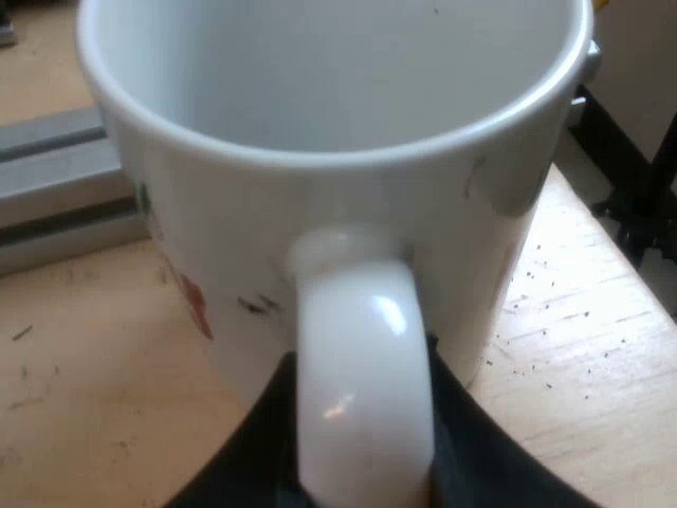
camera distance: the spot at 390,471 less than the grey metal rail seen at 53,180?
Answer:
Yes.
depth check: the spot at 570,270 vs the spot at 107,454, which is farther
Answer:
The spot at 570,270.
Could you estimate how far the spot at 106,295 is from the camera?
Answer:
About 7 inches.
